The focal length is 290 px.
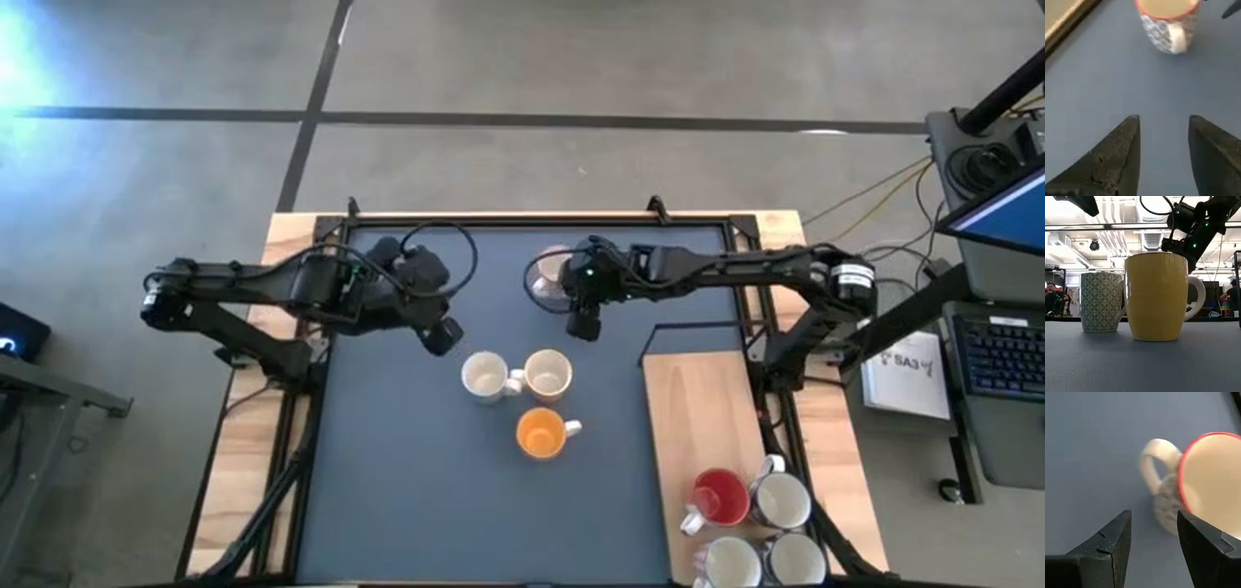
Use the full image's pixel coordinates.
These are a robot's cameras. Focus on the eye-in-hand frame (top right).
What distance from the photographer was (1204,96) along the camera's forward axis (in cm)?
41.5

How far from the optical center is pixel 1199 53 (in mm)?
442

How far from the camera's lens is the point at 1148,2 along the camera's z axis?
0.367m

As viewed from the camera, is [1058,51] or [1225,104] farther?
[1058,51]

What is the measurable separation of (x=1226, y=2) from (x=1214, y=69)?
0.419 feet

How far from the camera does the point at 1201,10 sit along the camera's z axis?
18.62 inches

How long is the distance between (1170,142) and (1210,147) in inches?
12.63

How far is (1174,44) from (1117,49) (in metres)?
0.106

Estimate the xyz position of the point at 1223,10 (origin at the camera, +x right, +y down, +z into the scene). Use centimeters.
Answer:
(13.4, -14.6, 46.5)

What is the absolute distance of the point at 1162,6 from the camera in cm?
37.2

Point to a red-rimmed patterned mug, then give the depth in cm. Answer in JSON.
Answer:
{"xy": [1167, 4], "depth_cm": 37.2}

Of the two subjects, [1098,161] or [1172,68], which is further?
[1172,68]

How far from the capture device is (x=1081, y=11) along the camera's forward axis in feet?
1.624

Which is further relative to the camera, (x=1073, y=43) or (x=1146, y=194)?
(x=1073, y=43)

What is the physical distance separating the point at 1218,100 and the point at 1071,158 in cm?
22.5

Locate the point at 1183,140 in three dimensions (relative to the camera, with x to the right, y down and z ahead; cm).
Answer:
(5.5, 5.7, 39.6)

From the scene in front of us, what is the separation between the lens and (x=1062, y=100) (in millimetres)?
448

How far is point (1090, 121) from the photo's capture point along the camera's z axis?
1.402 ft
